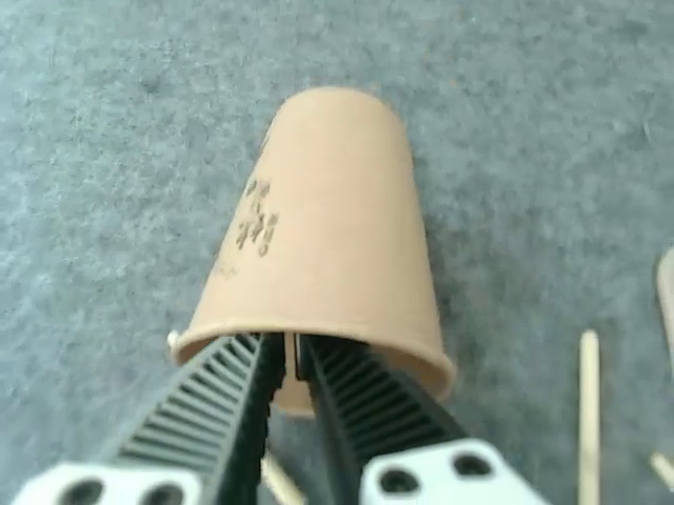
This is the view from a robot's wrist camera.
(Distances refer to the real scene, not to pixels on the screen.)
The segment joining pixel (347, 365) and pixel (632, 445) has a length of 11.6 cm.
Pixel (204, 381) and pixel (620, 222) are 17.9 cm apart.
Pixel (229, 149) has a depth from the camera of 21.5 cm.
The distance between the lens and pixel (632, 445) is 15.7 cm.
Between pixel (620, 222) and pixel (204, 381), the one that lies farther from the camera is pixel (620, 222).
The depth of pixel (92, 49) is 24.5 cm.
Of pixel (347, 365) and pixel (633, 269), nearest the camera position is pixel (347, 365).
